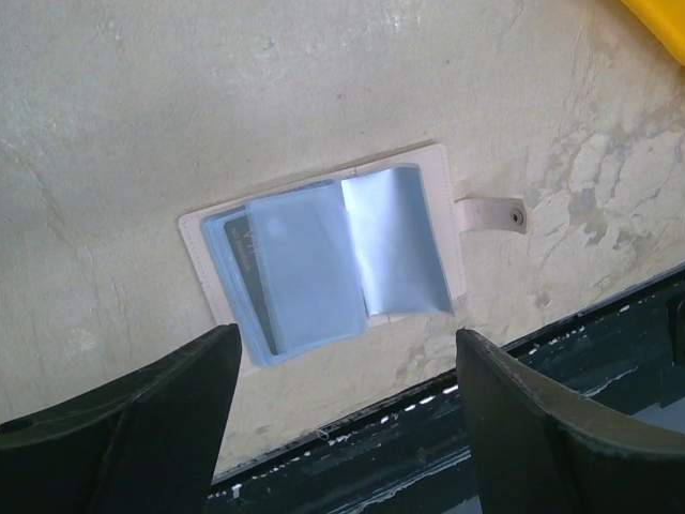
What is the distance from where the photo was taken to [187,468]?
10.6cm

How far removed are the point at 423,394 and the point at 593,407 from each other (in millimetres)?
261

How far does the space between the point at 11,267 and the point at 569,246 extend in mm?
347

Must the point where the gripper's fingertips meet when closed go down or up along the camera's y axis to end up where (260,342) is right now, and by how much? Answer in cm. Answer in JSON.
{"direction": "down", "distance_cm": 2.5}

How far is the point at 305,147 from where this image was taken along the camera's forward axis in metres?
0.258

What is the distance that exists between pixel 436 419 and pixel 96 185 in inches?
10.62

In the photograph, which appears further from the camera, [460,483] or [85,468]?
[460,483]

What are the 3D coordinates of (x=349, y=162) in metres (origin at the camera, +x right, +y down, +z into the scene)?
(0.004, -0.055, 0.268)

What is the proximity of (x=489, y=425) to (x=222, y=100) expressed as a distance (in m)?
0.205

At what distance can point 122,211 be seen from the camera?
0.801 feet

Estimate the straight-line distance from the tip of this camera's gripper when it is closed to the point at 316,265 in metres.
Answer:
0.123

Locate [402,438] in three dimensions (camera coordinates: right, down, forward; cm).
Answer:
(4.5, 13.4, 33.7)

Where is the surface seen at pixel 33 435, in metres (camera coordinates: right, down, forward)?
(-0.043, 0.025, 0.067)

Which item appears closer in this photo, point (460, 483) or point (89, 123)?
point (89, 123)

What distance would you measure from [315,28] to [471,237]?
160 mm

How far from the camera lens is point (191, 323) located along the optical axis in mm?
272

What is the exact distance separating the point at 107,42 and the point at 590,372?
40.2 centimetres

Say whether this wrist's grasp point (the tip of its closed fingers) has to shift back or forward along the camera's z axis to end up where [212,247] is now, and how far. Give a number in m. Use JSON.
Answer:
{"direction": "forward", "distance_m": 0.107}

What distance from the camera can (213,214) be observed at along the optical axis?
0.832 feet

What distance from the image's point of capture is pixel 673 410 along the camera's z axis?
41.6cm

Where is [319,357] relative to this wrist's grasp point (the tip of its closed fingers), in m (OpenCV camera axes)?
(-0.016, 0.040, 0.154)

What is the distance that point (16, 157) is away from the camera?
225 millimetres

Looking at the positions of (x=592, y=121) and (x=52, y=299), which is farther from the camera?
(x=592, y=121)

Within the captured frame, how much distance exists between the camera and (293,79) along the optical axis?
246mm

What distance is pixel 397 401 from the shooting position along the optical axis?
0.329 metres

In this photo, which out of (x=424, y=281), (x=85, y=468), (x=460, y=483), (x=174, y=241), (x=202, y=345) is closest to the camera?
(x=85, y=468)

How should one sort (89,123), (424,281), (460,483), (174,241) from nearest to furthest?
(89,123)
(174,241)
(424,281)
(460,483)
